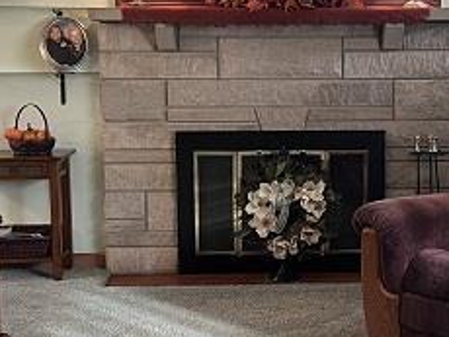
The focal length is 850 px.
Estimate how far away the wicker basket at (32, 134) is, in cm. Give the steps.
Edges: (28, 103), (28, 156)
Physical span: about 25.5 cm
Span in pixels = 156 - 103 = 53 px
Distance = focal length * physical span / span in pixels = 850 * 25.5 / 53 = 409.0 cm
